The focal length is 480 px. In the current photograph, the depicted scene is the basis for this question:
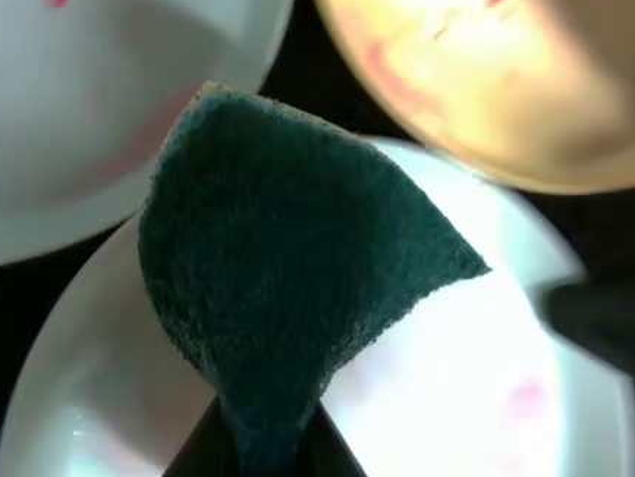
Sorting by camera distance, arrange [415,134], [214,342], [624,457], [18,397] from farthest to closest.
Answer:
[624,457]
[415,134]
[18,397]
[214,342]

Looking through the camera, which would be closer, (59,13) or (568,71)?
(59,13)

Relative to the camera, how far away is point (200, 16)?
0.13m

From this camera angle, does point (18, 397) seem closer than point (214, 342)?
No

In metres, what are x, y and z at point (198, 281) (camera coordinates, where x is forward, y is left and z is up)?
(0.072, 0.018, -0.007)

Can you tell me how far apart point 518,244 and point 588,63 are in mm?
74

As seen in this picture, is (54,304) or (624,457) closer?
(54,304)

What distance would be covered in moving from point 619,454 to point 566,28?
0.15 metres

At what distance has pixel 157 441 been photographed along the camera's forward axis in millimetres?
129

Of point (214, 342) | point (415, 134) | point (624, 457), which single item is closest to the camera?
point (214, 342)

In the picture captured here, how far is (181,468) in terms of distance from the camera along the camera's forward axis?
0.06 m

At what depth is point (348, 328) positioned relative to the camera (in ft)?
0.24

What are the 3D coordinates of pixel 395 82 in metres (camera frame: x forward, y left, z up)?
(0.155, -0.024, 0.049)

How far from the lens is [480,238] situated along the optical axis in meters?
0.17

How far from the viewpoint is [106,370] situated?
0.411 ft

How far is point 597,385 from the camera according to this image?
179 millimetres

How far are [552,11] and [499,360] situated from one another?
4.92 inches

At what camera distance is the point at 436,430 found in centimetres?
16.0

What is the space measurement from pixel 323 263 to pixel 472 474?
0.426ft

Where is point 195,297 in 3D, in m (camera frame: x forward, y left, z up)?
(0.072, 0.019, -0.009)

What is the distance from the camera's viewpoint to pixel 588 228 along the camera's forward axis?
193mm

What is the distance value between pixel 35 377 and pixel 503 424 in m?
0.15

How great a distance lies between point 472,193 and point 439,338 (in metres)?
0.05
